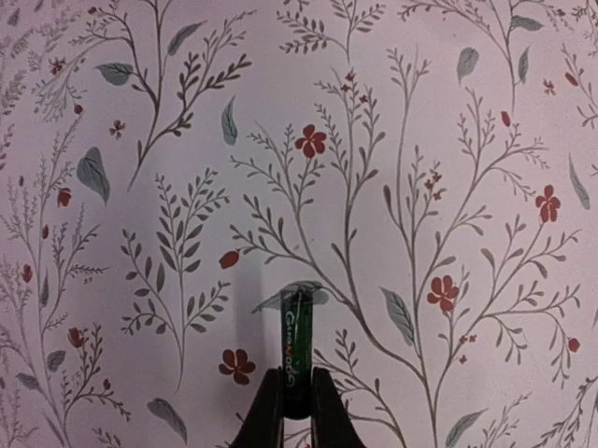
From the camera's point of view, which is nearer: the point at (x=60, y=118) or the point at (x=478, y=319)?
The point at (x=478, y=319).

How far away does the point at (x=135, y=343) sit from the point where this was shot (centimetres)?
13.4 centimetres.

please estimate depth for the point at (x=177, y=95)
Report lengths in centimetres.
14.5 centimetres.

